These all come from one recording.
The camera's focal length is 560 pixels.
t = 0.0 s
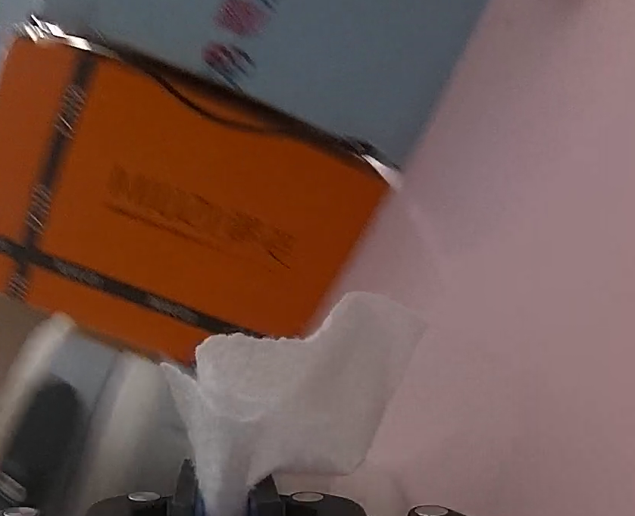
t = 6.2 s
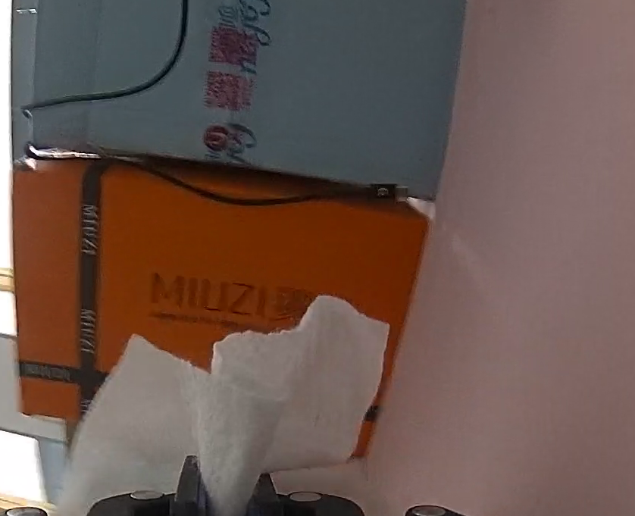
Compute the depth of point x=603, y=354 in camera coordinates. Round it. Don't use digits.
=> fifteen centimetres
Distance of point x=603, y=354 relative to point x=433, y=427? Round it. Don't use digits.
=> sixteen centimetres
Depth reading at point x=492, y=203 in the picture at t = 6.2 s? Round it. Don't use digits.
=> twenty-seven centimetres
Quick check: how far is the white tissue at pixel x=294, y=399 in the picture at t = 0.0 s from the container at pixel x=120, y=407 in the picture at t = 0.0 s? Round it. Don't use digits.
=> seven centimetres
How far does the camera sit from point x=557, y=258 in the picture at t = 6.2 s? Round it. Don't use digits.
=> twenty centimetres
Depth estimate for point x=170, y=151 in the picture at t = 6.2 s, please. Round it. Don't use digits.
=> thirty-five centimetres
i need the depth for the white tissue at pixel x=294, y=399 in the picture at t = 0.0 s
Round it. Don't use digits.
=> twelve centimetres
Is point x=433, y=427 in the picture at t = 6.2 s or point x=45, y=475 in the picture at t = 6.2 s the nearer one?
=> point x=433, y=427 in the picture at t = 6.2 s
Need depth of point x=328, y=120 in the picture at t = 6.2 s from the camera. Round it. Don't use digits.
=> thirty-five centimetres
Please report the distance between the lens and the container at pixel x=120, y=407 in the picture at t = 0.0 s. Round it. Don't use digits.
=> sixteen centimetres
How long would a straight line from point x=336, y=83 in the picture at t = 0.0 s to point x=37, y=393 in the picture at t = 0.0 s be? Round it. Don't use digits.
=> twenty-eight centimetres
